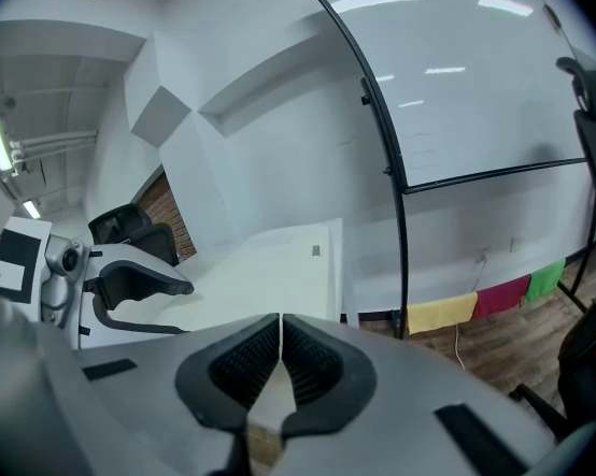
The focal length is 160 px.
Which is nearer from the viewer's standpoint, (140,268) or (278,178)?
(140,268)

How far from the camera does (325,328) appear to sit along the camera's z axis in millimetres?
87

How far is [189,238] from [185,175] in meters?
0.64

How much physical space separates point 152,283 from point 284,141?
771mm

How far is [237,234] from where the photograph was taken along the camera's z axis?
0.77 metres

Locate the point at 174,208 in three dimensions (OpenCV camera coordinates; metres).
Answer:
(-1.019, -0.237, 1.120)

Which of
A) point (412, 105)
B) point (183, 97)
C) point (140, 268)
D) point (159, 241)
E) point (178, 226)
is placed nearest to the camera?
point (140, 268)

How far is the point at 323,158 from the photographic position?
684 millimetres

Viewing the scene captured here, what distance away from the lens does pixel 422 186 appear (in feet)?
1.20

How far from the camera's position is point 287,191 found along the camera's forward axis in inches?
31.20

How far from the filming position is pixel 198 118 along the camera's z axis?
1.982 feet

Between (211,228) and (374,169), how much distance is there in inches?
33.72

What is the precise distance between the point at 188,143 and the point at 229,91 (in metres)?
0.33

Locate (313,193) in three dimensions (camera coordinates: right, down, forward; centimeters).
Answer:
(7.6, -21.1, 76.1)

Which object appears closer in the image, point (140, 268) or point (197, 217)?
point (140, 268)

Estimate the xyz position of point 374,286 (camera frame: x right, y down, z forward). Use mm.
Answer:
(428, 269, 852)

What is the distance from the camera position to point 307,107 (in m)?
0.61

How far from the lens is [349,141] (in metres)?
0.62

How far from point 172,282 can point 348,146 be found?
0.75m

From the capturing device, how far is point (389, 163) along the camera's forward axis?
1.215 ft

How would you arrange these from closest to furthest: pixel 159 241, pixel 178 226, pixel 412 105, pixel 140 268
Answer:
pixel 140 268, pixel 412 105, pixel 159 241, pixel 178 226

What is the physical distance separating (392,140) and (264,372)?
0.49 m
